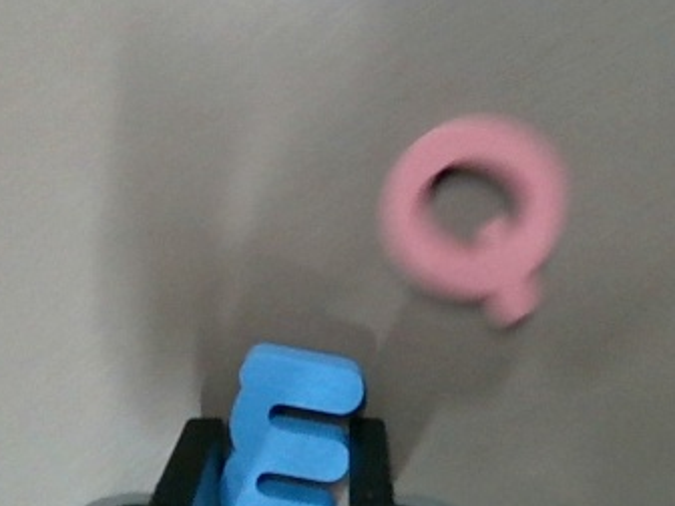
camera to the spot at (579,418) distance pls
(1) 0.317 m (2) 0.158 m
Answer: 2
Does the spot at (505,294) lie beyond 0.099 m of the camera?
(1) Yes (2) No
Answer: 1
Is the spot at (627,231) at less than 0.4 m from the camera?
(1) No (2) Yes
Answer: 2
Looking at this photo, what's the depth of the spot at (358,418)?
(1) 0.268 m (2) 0.159 m
Answer: 2
what is distance of the spot at (71,334) to the camera
(1) 0.162 m (2) 0.104 m
Answer: 1
What's the depth to the spot at (338,430)?
(1) 0.063 m (2) 0.152 m (3) 0.098 m
Answer: 2
